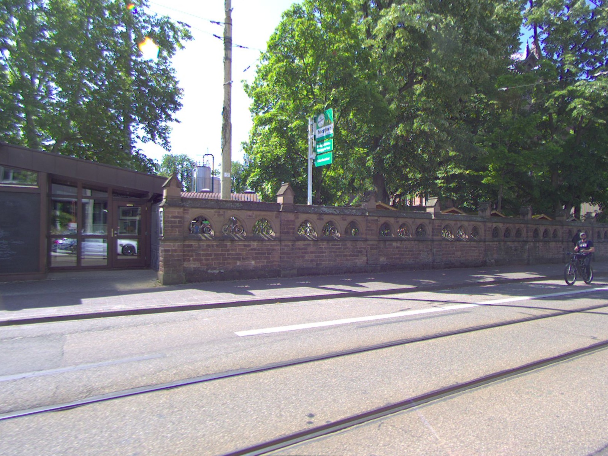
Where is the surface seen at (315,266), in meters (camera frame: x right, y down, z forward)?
(0.37, 1.23, 12.39)

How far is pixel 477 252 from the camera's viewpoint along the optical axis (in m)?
17.1

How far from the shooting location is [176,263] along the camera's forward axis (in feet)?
32.7

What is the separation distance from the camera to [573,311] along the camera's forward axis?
7412 mm

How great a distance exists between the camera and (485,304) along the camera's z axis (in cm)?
825

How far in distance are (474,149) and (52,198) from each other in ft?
60.4

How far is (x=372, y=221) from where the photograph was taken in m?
13.7

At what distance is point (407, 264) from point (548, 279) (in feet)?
16.3

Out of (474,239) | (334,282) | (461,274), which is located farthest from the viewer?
(474,239)

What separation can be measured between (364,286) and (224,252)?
4.11 m

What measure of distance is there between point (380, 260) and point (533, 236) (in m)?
10.7

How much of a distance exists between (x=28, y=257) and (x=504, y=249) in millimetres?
18877

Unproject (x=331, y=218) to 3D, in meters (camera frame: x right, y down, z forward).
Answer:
(0.94, -0.32, 12.88)

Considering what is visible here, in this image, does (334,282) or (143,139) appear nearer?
(334,282)

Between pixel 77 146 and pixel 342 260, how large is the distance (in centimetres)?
2123

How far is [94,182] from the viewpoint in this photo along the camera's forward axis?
11317 mm

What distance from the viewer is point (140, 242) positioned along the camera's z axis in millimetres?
13610

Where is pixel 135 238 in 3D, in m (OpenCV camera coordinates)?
(-5.69, 0.35, 12.53)

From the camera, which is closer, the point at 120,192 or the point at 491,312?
the point at 491,312

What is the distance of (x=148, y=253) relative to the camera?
39.7ft

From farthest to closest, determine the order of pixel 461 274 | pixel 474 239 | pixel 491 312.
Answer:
pixel 474 239, pixel 461 274, pixel 491 312

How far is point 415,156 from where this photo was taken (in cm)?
2063
